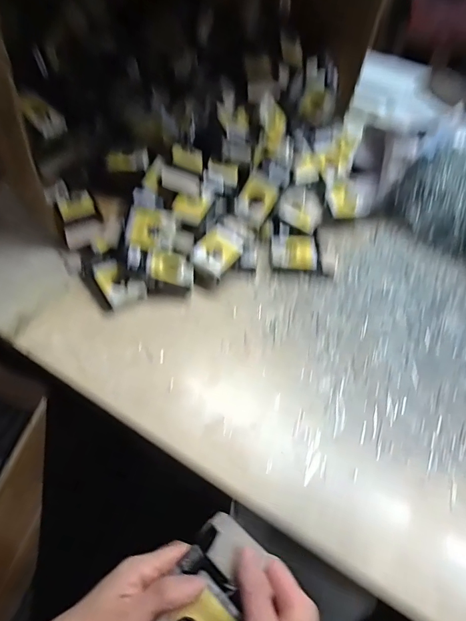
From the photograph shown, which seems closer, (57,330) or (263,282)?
(57,330)

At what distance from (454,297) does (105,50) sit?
2.158 feet

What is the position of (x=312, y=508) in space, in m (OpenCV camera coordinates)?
(0.076, 0.189, 0.393)

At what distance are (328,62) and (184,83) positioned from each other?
0.267 meters

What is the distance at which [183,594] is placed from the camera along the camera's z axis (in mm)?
291

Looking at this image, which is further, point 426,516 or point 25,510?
point 25,510

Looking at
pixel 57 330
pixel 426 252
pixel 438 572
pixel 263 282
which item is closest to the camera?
pixel 438 572

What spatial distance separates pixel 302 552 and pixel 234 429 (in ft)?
0.427

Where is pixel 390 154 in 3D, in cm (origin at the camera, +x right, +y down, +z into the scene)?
(24.3, -24.1, 63.4)

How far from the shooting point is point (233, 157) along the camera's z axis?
0.623 metres

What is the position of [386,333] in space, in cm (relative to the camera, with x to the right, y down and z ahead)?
(20.0, 3.0, 53.6)

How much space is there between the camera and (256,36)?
2.458 ft

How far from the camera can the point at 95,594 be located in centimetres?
29.6

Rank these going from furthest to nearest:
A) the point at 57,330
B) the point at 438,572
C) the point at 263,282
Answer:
the point at 263,282 > the point at 57,330 > the point at 438,572

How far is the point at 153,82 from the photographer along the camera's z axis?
654mm

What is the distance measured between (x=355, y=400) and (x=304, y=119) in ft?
1.699

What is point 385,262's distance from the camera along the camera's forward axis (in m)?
0.622

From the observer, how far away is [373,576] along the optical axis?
367 millimetres

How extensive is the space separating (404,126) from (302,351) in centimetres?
37.5

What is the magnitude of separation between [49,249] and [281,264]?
0.326m

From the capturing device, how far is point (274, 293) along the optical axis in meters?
0.563

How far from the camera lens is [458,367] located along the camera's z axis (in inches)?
20.17

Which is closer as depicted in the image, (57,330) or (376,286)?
(57,330)
